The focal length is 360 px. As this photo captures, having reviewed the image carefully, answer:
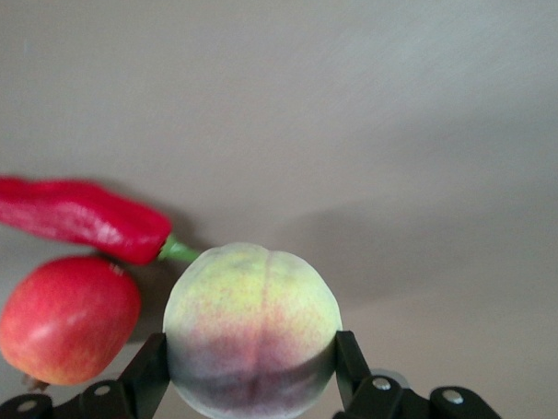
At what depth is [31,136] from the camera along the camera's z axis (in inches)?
9.27

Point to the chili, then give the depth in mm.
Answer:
[72, 217], 211 mm

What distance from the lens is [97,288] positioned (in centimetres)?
20.1

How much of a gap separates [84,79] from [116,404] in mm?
210

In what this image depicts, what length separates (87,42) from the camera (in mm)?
229

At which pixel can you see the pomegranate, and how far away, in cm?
(66, 318), 18.8 cm

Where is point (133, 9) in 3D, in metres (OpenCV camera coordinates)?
(-0.093, -0.128, 0.227)

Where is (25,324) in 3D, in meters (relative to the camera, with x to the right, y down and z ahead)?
(-0.132, 0.060, 0.182)

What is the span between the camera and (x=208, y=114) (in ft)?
0.79

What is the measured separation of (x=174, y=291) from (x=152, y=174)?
123mm

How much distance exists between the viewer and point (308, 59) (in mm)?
238

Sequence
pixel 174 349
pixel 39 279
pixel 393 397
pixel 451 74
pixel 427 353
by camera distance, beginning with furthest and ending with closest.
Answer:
pixel 427 353, pixel 451 74, pixel 39 279, pixel 174 349, pixel 393 397

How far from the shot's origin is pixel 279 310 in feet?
0.42

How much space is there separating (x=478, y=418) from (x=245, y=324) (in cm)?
7.3

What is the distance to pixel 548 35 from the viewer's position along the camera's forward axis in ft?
0.79

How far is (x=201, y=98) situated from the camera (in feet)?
0.78

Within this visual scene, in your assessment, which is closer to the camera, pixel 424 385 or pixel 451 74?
pixel 451 74

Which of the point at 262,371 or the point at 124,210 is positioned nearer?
the point at 262,371

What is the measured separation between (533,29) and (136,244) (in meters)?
0.30
